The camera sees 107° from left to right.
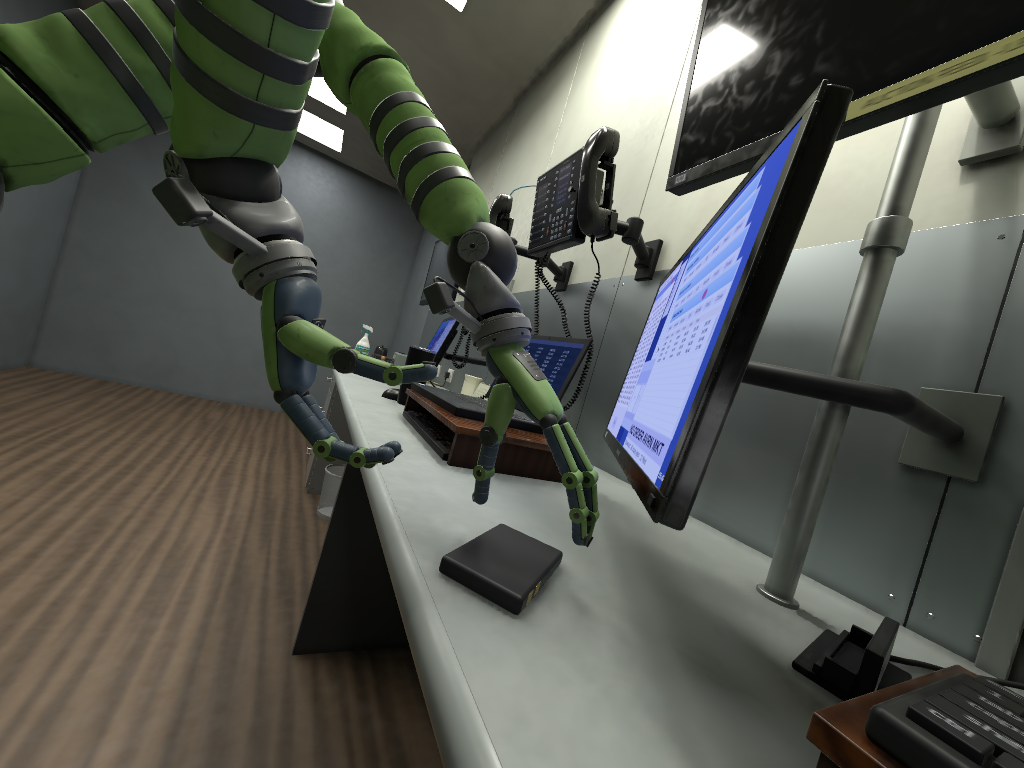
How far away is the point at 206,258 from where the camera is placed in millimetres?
4003

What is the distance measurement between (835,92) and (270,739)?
168.3cm

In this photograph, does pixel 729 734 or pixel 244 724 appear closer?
pixel 729 734

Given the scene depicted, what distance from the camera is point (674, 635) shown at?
341 millimetres

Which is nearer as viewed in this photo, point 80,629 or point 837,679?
point 837,679

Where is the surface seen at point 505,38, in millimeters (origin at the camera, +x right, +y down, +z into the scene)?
(-37, -1976, 2185)

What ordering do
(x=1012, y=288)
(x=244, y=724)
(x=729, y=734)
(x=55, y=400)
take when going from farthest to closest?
1. (x=55, y=400)
2. (x=244, y=724)
3. (x=1012, y=288)
4. (x=729, y=734)

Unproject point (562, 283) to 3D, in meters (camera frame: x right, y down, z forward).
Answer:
(0.200, -0.397, 1.511)

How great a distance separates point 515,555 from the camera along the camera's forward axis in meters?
0.371

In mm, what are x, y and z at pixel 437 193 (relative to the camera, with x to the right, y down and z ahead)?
(-77, -197, 394)

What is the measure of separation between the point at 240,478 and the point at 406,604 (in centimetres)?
286.8

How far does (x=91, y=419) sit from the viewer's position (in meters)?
2.786

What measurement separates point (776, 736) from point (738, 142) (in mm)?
661

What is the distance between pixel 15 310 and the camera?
126.70 inches

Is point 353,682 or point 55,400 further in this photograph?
point 55,400

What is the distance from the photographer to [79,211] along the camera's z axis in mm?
3546

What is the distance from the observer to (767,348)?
788 mm

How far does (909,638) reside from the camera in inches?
19.60

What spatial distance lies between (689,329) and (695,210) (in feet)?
2.693

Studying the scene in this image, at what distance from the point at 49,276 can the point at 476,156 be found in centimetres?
404.9

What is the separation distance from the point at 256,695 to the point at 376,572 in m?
0.450

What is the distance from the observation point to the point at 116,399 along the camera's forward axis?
3.348m

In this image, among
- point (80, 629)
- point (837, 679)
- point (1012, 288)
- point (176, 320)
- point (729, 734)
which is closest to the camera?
point (729, 734)
